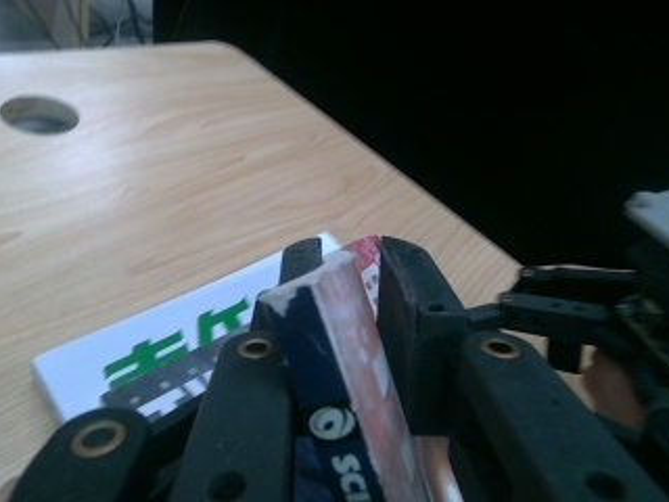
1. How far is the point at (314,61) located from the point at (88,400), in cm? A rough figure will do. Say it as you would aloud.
one hundred thirty-four centimetres
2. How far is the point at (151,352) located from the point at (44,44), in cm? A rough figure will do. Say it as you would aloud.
one hundred sixty-six centimetres
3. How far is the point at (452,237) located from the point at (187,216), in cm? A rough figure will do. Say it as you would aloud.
twenty-three centimetres
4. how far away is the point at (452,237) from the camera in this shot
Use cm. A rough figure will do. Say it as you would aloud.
forty centimetres
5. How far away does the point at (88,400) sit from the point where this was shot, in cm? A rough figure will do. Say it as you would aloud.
eighteen centimetres
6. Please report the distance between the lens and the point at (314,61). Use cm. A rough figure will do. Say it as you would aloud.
one hundred thirty-six centimetres
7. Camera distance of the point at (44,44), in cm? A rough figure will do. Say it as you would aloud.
one hundred forty-two centimetres
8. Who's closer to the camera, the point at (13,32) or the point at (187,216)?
the point at (187,216)
